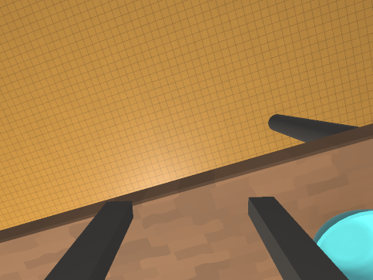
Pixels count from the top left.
The Euclidean distance from the bowl at [357, 246] to point [234, 143] measures 957 mm.
The Euclidean distance from point [168, 25] to point [191, 136] measures 570 mm.
The Euclidean distance from point [141, 175] to point [260, 192] measures 1072 mm.
